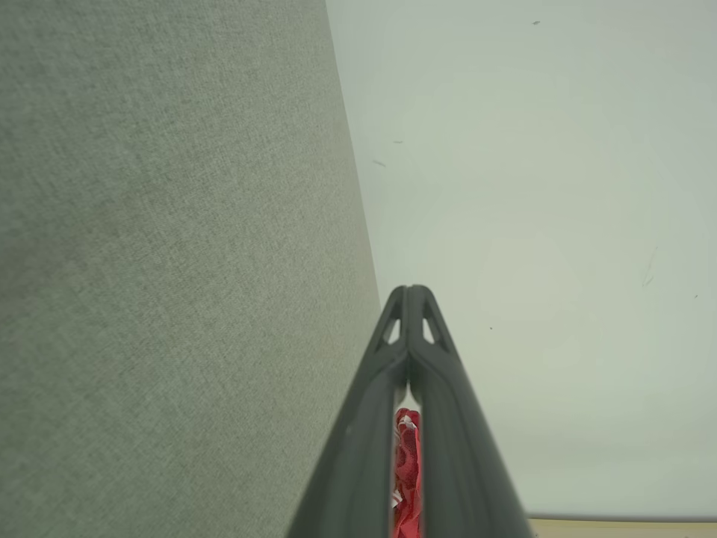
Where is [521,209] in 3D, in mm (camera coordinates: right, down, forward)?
(270, -99, 567)

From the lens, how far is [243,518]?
0.704ft

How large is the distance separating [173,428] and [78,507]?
0.05m

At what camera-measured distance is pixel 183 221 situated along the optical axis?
7.23 inches

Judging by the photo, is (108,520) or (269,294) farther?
(269,294)

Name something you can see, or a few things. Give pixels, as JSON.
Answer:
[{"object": "red garment", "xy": [407, 462]}]

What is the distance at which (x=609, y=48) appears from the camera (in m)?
0.43

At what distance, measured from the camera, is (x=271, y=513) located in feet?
0.80

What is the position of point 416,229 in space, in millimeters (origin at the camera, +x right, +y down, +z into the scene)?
(103, -69, 621)

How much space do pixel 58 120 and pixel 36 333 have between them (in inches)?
2.80

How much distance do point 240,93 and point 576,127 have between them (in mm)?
471

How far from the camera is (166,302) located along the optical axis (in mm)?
172

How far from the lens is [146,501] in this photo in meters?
0.16

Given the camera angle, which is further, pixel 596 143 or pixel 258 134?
pixel 596 143

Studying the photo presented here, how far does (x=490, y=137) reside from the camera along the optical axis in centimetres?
52.2

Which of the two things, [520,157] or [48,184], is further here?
[520,157]

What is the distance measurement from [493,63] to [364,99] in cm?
18.4

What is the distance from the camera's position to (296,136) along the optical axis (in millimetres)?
307
